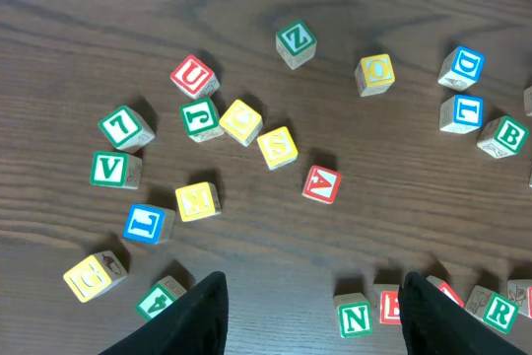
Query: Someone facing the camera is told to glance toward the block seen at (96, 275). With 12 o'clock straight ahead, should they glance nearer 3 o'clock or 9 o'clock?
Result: 3 o'clock
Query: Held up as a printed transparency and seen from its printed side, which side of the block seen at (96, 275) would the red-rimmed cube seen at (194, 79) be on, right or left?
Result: Right
